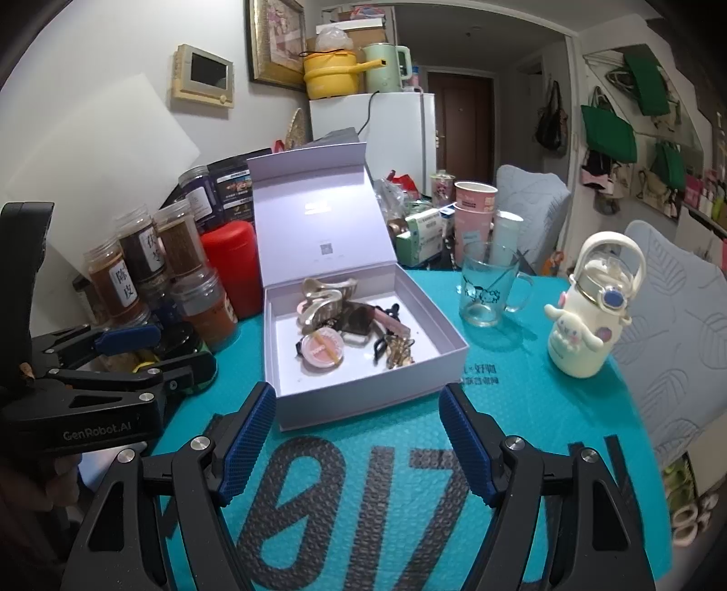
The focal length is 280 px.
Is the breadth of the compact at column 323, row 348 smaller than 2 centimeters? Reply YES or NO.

NO

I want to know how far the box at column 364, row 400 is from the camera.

28.4 centimeters

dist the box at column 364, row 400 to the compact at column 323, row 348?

9.7 centimeters

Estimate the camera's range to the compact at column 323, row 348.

35.2 centimeters

